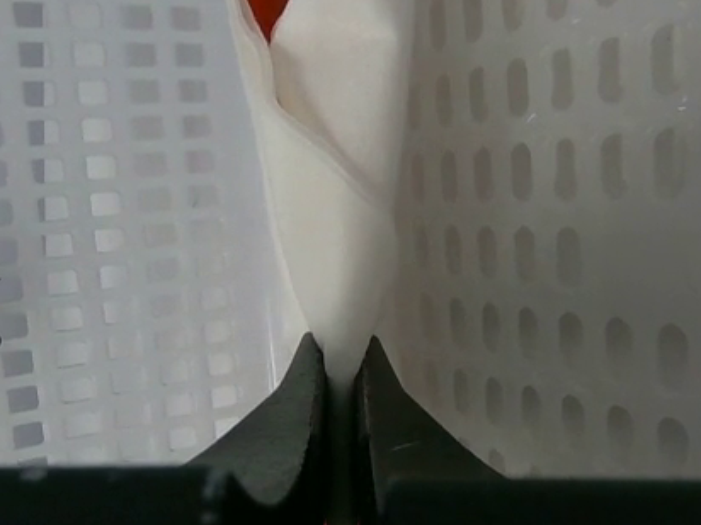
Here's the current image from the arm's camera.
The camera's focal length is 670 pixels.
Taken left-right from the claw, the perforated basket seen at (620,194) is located 5.0 centimeters right.
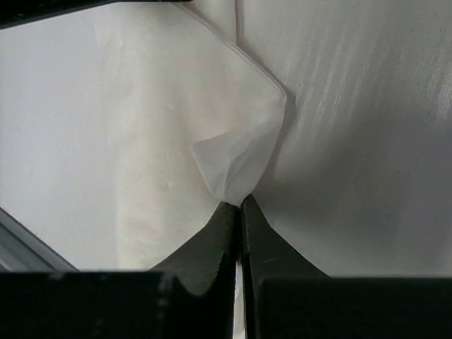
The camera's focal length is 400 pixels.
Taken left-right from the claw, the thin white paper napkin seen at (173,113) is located 2.5 centimeters left.
